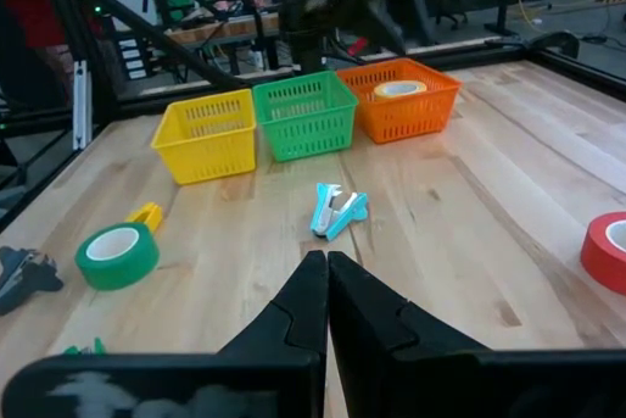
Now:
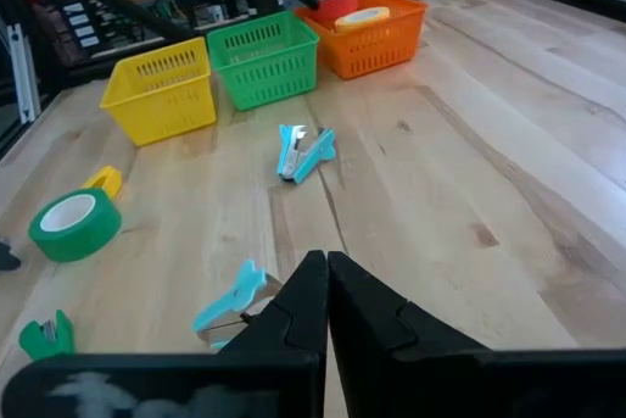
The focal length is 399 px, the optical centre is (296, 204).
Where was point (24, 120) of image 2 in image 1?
[76, 146]
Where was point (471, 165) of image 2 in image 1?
[498, 241]
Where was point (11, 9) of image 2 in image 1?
[81, 46]
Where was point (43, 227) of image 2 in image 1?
[88, 255]
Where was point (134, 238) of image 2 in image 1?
[170, 275]
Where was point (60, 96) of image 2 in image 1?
[110, 127]
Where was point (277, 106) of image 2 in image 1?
[313, 161]
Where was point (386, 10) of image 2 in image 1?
[423, 85]
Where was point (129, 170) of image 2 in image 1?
[170, 207]
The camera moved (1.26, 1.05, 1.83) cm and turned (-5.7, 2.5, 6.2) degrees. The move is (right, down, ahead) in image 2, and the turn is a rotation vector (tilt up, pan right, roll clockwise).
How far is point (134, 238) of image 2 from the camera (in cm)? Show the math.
Match in image 1: (170, 275)
Lens distortion: small
Without the rotation = (170, 275) rotated by (5.7, -2.5, -6.2) degrees = (159, 249)
Parallax in x = 159 − 134 = 25 px
Pixels from centre = 159 − 296 = -137 px
Depth = (focal length × move right − pixels from centre × move ahead) ÷ parallax = (399 × 1.26 − (-137) × 1.83) ÷ 25 = (502.74 − (-250.71)) ÷ 25 = 753.45 ÷ 25 = 30.1 cm
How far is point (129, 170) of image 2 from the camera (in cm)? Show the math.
Match in image 1: (170, 207)
Lens distortion: small
Without the rotation = (170, 207) rotated by (5.7, -2.5, -6.2) degrees = (149, 182)
Parallax in x = 149 − 129 = 20 px
Pixels from centre = 149 − 296 = -147 px
Depth = (focal length × move right − pixels from centre × move ahead) ÷ parallax = (399 × 1.26 − (-147) × 1.83) ÷ 20 = (502.74 − (-269.01)) ÷ 20 = 771.75 ÷ 20 = 38.6 cm
